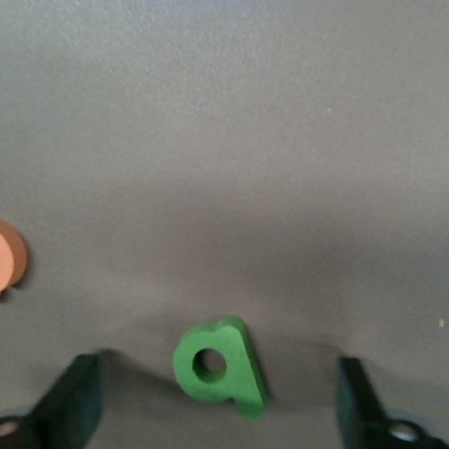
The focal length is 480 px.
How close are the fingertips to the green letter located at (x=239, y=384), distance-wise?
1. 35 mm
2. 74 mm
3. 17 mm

3

